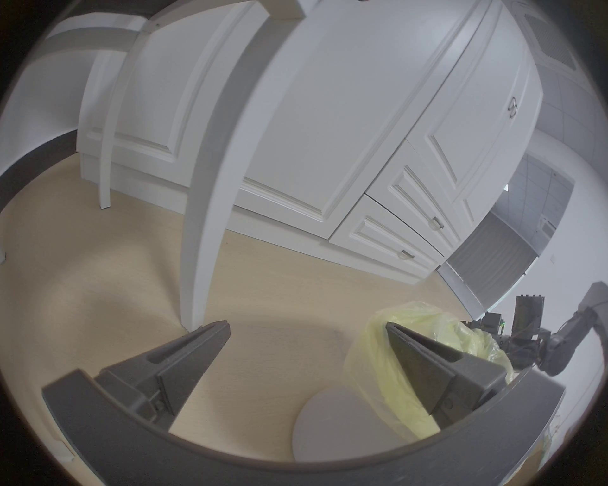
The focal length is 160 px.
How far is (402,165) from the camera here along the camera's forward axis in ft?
1.25

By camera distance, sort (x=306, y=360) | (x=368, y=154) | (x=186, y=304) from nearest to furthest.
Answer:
(x=186, y=304)
(x=306, y=360)
(x=368, y=154)

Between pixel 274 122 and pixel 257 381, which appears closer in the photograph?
pixel 257 381

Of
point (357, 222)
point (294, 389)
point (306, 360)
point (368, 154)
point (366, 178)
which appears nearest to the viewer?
point (294, 389)

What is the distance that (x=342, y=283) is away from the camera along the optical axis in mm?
532

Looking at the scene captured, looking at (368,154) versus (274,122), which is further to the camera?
(368,154)

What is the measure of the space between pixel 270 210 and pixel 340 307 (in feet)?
1.06

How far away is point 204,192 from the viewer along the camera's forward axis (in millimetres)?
93

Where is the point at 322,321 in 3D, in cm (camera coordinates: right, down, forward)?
(4.8, 18.6, 37.1)

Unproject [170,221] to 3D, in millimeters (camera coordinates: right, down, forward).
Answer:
(-324, -56, 332)

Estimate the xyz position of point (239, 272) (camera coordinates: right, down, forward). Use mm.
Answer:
(-141, 65, 350)

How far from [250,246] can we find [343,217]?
0.895 feet

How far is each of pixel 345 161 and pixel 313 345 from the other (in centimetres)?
41.5

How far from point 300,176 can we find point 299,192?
4.0 cm

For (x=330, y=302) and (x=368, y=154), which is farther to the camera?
(x=330, y=302)

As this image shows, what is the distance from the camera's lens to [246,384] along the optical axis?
190mm

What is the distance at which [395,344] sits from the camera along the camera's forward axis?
7.3cm

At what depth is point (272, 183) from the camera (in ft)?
1.20

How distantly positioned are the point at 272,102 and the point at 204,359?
141 mm

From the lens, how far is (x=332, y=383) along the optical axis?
0.25m

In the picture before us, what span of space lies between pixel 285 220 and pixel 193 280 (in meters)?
0.32

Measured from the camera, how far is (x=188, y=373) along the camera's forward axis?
0.05 meters

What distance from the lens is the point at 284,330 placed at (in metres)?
0.30
